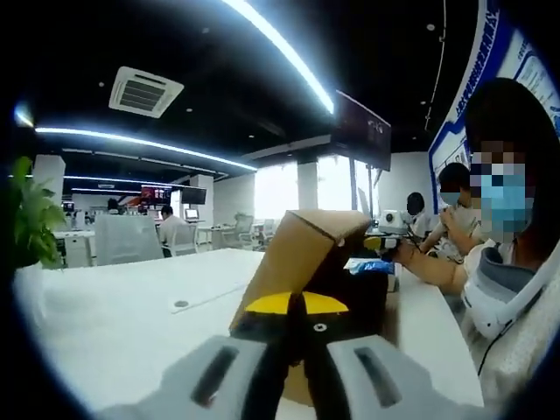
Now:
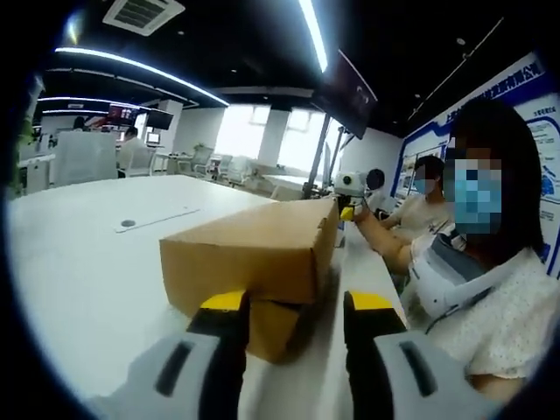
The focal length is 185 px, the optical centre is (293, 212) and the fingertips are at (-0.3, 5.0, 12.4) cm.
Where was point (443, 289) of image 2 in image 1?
[494, 310]
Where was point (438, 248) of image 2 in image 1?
[485, 268]
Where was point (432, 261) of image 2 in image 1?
[481, 283]
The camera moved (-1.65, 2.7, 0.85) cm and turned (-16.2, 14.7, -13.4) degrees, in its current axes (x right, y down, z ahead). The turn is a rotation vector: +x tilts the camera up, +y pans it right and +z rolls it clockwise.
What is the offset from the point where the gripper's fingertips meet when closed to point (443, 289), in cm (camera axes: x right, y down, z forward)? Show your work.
Same point in image 1: (494, 310)
Lens distortion: too large to triangulate
Depth by eye ≈ 18.6 cm
Right of the camera ≈ 22.0 cm
Down from the camera ≈ 11.2 cm
Offset = (right, down, depth) − fingertips = (22.0, 11.2, 18.6) − (-0.3, 5.0, 12.4) = (22.3, 6.2, 6.2) cm
Would closing now pinch that exact spot? no
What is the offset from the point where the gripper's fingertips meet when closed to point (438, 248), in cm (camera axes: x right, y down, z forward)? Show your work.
Same point in image 1: (485, 268)
Lens distortion: too large to triangulate
Depth by eye ≈ 22.8 cm
Right of the camera ≈ 23.8 cm
Down from the camera ≈ 5.7 cm
Offset = (right, down, depth) − fingertips = (23.8, 5.7, 22.8) − (-0.3, 5.0, 12.4) = (24.1, 0.7, 10.4) cm
Would closing now pinch that exact spot? no
